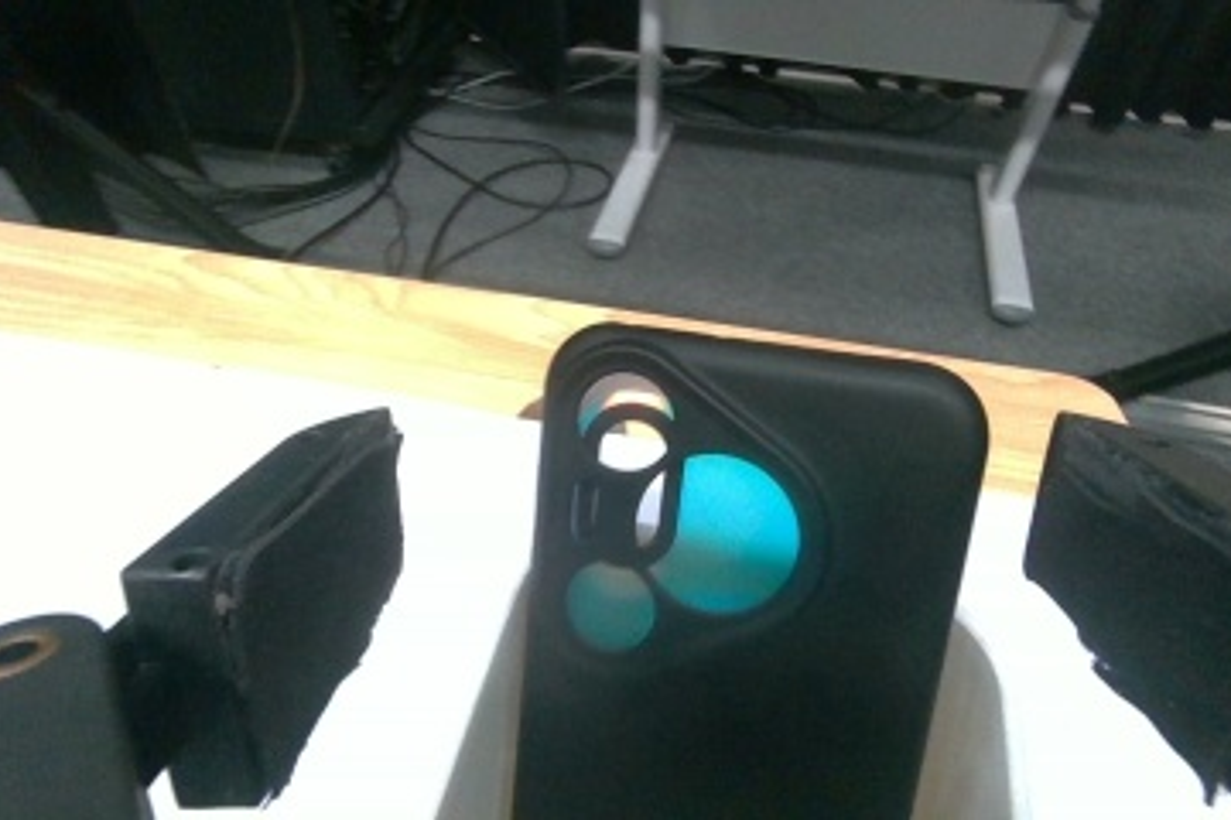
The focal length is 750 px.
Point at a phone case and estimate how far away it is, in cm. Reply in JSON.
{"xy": [753, 599], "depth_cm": 13.2}
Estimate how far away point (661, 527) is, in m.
0.13
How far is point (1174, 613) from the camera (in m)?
0.07
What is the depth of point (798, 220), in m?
1.53
